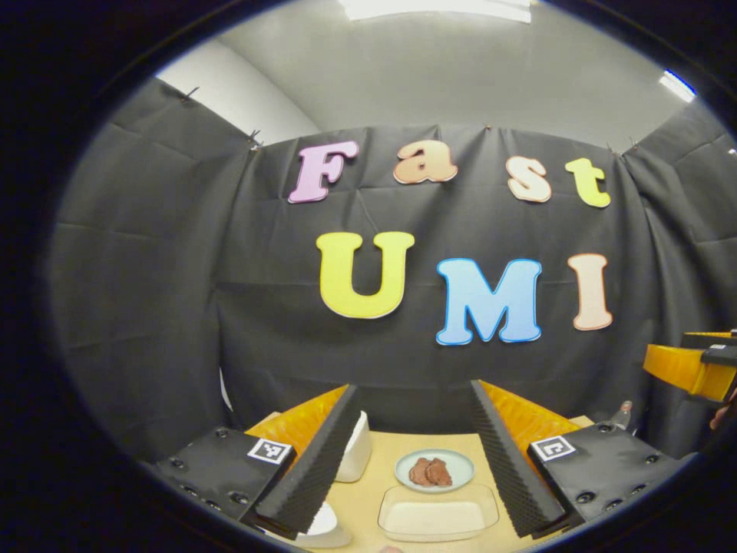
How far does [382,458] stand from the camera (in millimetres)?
569

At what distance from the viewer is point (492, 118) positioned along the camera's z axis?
1.763 m

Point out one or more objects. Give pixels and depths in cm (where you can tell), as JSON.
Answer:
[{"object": "wooden table", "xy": [370, 492]}, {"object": "white rice cooker", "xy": [357, 448], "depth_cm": 50.0}, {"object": "clear rectangular dish", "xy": [437, 514]}]

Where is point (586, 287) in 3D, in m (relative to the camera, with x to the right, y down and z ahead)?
(0.776, 0.044, 0.622)

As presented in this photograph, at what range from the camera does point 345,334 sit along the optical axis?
0.850m

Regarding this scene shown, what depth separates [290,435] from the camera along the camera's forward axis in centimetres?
8.6

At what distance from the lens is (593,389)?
55.3cm

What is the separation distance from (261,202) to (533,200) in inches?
46.46

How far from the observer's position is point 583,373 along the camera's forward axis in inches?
22.82

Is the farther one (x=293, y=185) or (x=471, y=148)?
(x=293, y=185)

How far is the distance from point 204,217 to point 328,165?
0.636m

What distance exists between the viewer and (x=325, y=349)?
858 millimetres

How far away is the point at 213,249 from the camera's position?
38.34 inches

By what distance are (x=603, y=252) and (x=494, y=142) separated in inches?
27.53

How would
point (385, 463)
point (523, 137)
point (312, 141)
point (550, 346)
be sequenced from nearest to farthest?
point (385, 463), point (550, 346), point (523, 137), point (312, 141)

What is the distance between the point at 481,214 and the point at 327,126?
2629 mm

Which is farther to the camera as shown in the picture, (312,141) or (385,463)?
(312,141)

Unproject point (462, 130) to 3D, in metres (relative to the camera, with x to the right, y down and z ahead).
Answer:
(0.388, -0.758, 0.862)
